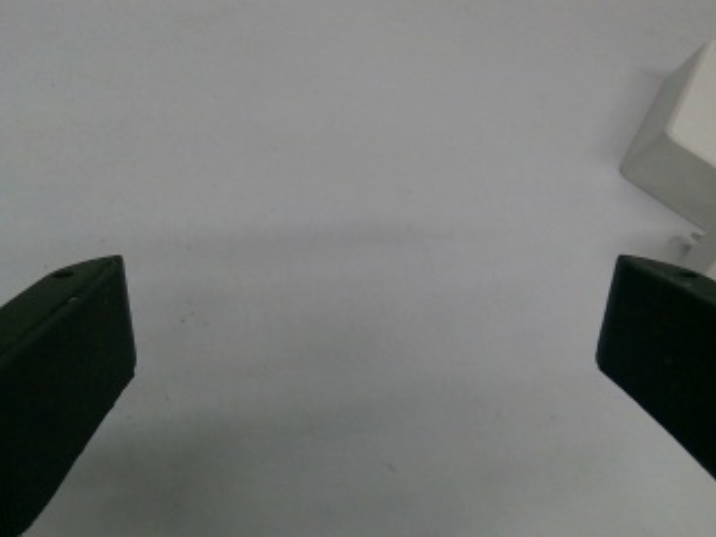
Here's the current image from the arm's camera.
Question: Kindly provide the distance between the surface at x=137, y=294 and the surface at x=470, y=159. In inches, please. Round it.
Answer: about 5 in

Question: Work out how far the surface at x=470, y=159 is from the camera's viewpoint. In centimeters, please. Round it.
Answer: about 19 cm

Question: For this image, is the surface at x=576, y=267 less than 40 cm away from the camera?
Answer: yes

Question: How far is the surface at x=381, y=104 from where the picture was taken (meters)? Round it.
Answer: about 0.19 m

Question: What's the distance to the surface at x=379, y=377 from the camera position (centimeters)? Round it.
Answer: about 14 cm

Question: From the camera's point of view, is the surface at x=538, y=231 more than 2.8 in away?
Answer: yes

